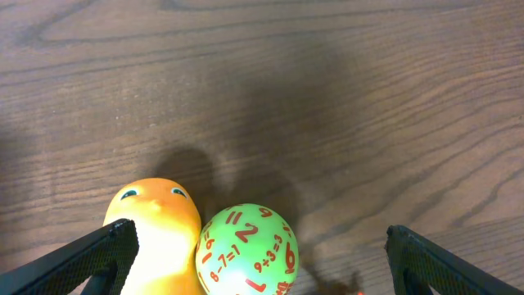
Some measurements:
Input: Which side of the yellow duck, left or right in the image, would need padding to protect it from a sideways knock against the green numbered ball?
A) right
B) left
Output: A
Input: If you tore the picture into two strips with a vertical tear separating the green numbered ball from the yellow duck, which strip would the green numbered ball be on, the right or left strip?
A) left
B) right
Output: B
